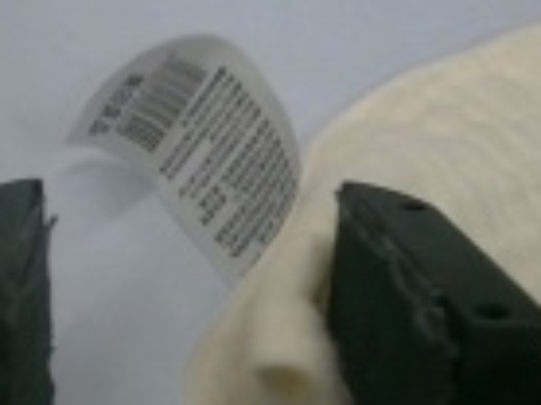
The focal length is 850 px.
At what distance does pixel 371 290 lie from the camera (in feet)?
0.317

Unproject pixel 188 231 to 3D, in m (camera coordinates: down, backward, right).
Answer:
(0.005, -0.144, -0.014)

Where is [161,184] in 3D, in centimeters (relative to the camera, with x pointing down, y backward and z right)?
(-0.3, -14.4, -1.9)

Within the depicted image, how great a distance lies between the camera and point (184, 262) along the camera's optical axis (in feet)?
0.466

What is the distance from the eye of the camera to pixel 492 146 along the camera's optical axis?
16.6 centimetres

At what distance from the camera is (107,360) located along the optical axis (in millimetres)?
130

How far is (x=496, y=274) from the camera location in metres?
0.089

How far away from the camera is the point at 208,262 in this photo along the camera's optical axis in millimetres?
142

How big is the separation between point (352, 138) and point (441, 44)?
35 millimetres

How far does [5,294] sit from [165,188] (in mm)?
66

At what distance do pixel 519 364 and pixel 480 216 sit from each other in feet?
0.246

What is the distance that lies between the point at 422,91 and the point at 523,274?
0.043 metres

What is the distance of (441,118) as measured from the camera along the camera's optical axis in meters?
0.168

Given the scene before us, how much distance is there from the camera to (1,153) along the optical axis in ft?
0.474

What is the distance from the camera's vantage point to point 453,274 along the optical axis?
8.8cm

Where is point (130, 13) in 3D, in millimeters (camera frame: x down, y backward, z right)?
(-37, -167, -28)
